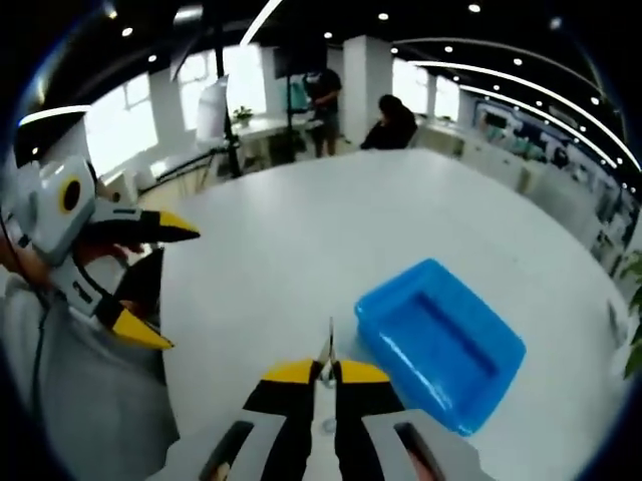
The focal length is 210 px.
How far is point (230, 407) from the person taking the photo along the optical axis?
159 millimetres

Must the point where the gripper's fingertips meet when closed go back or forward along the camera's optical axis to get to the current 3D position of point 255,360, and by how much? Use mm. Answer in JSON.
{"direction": "forward", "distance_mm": 77}

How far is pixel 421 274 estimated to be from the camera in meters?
0.239

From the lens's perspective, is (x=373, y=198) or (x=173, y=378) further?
(x=373, y=198)

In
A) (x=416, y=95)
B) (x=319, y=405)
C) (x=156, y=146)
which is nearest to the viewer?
(x=319, y=405)

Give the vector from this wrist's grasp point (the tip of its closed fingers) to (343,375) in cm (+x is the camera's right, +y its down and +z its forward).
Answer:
(0.5, -1.0, -4.3)

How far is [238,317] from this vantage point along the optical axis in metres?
0.244

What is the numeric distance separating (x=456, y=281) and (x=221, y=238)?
0.384 m

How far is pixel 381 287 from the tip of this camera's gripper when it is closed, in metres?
0.104

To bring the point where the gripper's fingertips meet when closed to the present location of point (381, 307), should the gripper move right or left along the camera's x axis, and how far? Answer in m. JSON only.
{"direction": "right", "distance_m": 0.061}

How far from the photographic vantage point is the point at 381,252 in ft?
1.077

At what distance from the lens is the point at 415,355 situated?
0.652 ft

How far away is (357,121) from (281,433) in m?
4.085

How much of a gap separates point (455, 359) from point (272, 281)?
0.257 meters

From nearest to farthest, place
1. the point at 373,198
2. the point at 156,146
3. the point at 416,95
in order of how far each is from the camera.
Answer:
the point at 373,198
the point at 156,146
the point at 416,95

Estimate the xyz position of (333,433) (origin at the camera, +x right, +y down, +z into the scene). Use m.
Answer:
(0.009, 0.162, 0.144)

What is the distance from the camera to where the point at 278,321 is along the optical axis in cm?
24.1

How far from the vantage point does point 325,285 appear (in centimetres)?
28.1

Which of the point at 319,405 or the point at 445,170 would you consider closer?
the point at 319,405

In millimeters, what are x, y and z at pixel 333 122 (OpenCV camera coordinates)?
(110, -1496, 2044)

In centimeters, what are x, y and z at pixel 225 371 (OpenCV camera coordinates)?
(-10.7, 12.5, 18.9)

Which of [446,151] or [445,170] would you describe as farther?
[446,151]

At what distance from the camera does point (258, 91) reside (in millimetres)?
2924

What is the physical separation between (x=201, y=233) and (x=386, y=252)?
0.358 meters

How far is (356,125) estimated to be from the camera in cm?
331.7

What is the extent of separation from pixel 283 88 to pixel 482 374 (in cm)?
203.1

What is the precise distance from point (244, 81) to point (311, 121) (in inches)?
93.51
